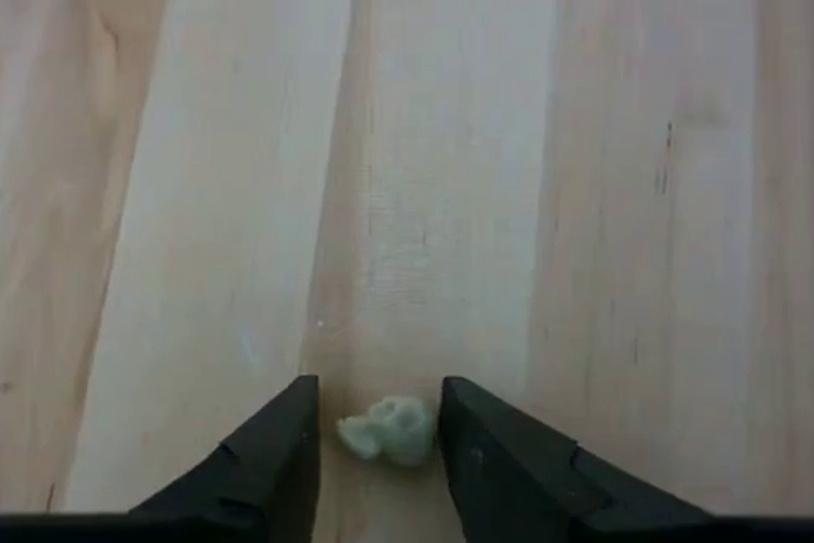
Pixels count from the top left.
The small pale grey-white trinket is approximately eleven millimetres in width.
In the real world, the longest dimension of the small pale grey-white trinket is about nineteen millimetres.
